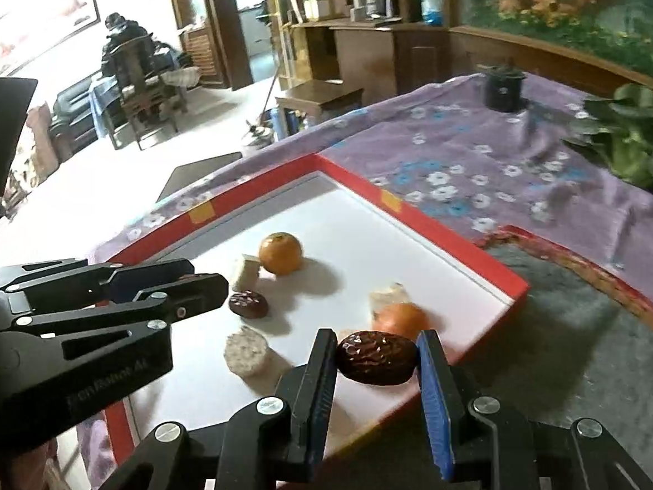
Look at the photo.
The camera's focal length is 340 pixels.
1. I'm wondering whether the small brown round fruit seen at (279, 251) is less wide than 50 mm. (yes/no)
yes
2. Next: the leafy green plant seen at (628, 135) or the small brown round fruit seen at (279, 251), which is closer to the camera?
small brown round fruit
